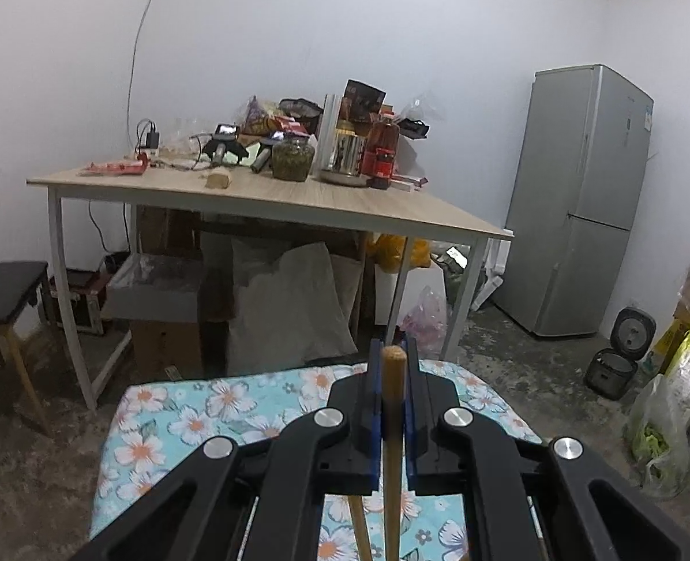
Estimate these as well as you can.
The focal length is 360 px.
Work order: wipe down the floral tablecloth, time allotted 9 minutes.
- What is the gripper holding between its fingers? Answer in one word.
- Stick
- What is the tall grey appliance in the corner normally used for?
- It is used to keep food and drinks cold.
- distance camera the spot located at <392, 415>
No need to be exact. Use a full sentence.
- The camera is separated from the spot located at <392, 415> by 0.1 metres.
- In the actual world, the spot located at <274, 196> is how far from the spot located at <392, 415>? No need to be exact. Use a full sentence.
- A straight line from the spot located at <274, 196> to the spot located at <392, 415> would be 0.7 metres long.
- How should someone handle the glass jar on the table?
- Gently, keeping it upright
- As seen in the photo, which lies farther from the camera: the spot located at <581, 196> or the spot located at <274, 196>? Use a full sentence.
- Out of the spot located at <581, 196> and the spot located at <274, 196>, the one further from the camera is the spot located at <581, 196>.
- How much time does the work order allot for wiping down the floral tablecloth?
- The work order allots 9 minutes for it.
